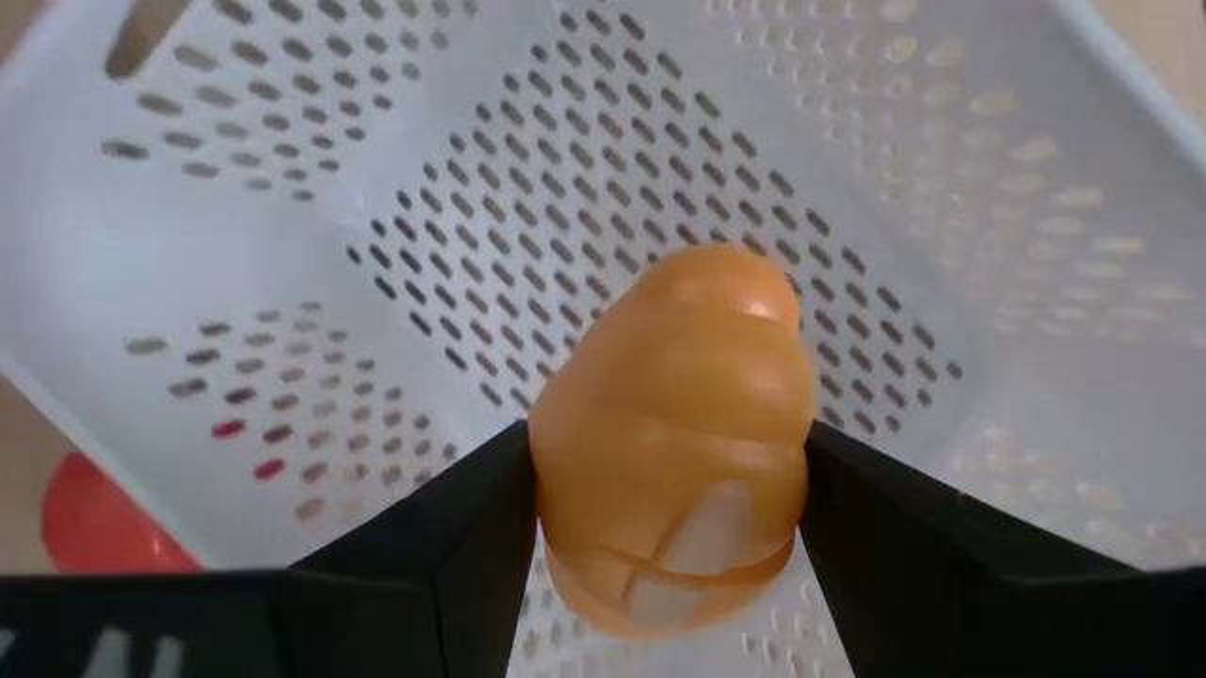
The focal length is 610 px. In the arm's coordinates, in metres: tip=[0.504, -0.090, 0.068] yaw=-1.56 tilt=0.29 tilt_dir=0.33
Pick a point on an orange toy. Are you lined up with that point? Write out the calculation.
Orange toy: pixel (671, 413)
Going straight down, the gripper lands at: (674, 443)
Gap right in the image: about 0.000 m
Gap up in the image: about 0.011 m
Image right, in the arm's axes = (cos(yaw), sin(yaw)) = (cos(-1.56), sin(-1.56)) = (0.011, -1.000)
Image up, in the arm's axes = (-sin(yaw), cos(yaw)) = (1.000, 0.011)
Move = gap right * image right + gap up * image up = 0.000 * (0.011, -1.000) + 0.011 * (1.000, 0.011) = (0.011, 0.000) m
New position = tip + move = (0.504, -0.090) + (0.011, 0.000) = (0.515, -0.090) m
Length of the move = sqrt(0.011^2 + 0.000^2) = 0.011 m
Lined up (within 0.02 m)? 0.011 < 0.02, so yes
